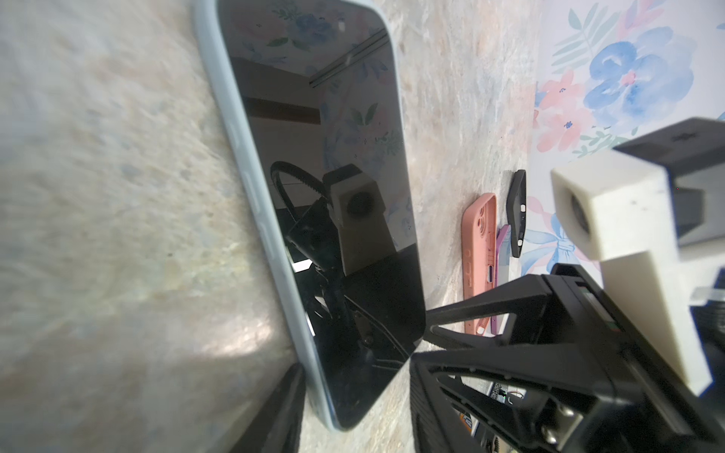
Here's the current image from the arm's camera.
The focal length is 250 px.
Prompt: sideways move needed to align with the phone case @ x=479, y=216?
Response: 4.8 inches right

Prompt: How much does the wrist need to advance for the fingertips to be even with the phone case @ x=479, y=216?
Response: About 6.4 inches

